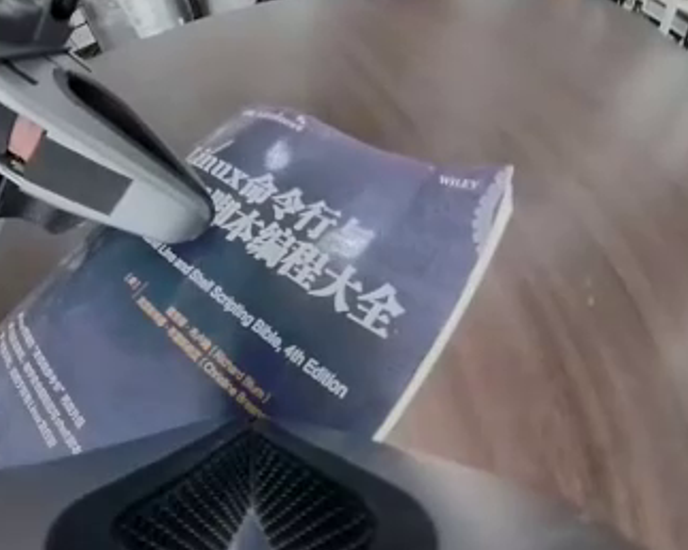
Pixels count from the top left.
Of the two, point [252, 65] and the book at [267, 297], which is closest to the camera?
the book at [267, 297]
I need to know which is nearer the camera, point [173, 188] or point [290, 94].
point [173, 188]
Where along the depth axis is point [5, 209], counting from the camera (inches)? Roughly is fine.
~4 in
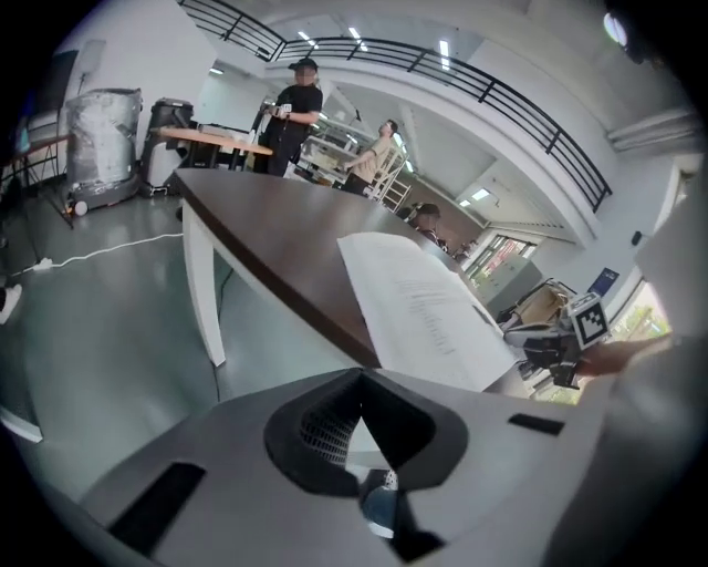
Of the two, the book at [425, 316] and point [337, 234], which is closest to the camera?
the book at [425, 316]
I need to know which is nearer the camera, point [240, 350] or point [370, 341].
point [370, 341]
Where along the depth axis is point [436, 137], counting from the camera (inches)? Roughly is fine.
~107 in
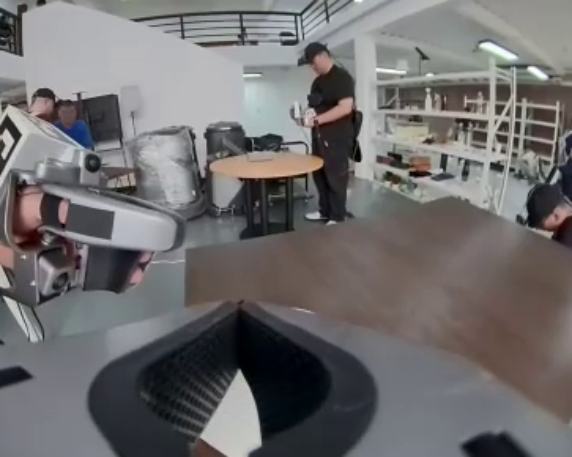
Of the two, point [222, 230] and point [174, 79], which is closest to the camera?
point [222, 230]
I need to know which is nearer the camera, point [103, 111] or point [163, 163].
point [163, 163]
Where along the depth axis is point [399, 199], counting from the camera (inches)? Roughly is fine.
~134 in
